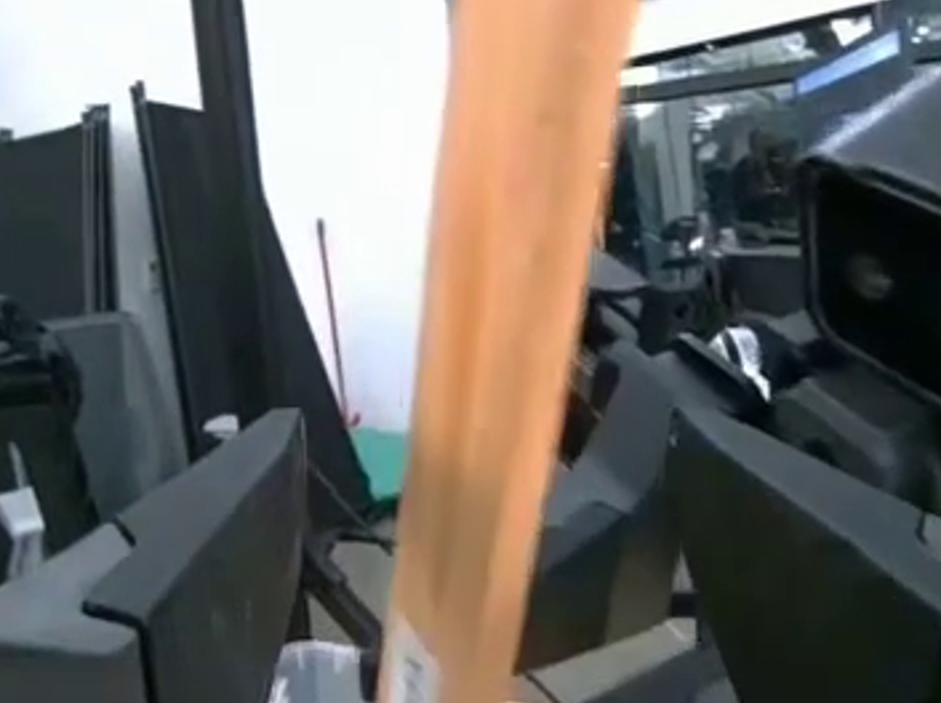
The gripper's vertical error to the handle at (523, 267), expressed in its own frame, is 2.8 centimeters up.
